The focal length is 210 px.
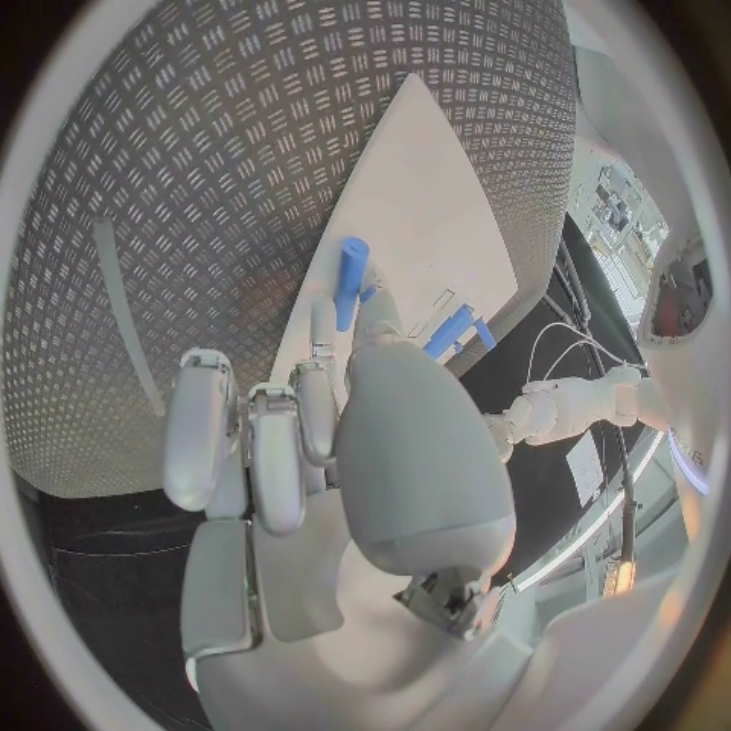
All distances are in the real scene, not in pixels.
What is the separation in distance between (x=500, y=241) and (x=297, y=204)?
7.90 inches

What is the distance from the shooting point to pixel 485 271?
198mm

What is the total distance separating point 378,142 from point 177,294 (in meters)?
0.11

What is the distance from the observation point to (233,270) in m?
0.09

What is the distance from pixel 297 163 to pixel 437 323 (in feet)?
0.57

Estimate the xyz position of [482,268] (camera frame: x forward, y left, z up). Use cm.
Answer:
(19.1, -13.4, 8.4)

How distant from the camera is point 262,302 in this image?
111 mm

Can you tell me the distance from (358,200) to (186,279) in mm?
90

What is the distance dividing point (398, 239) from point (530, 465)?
3.973 ft

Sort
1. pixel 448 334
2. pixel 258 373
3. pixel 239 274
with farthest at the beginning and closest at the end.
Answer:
pixel 448 334, pixel 258 373, pixel 239 274

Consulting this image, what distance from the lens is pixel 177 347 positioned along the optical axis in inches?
3.86

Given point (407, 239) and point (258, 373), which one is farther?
point (258, 373)

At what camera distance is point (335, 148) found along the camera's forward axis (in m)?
0.07

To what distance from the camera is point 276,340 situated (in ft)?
0.46

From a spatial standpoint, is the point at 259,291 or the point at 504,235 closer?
the point at 259,291

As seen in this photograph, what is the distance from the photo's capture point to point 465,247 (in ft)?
0.50

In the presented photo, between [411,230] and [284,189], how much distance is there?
0.08 m

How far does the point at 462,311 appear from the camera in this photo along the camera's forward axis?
0.620ft

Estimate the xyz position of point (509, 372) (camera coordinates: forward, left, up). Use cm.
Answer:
(81.2, -70.6, -2.9)

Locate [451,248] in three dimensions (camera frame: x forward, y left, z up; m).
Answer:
(0.145, -0.074, 0.074)

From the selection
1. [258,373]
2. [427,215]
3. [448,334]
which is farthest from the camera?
[448,334]

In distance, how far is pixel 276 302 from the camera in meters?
0.12

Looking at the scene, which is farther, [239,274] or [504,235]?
[504,235]
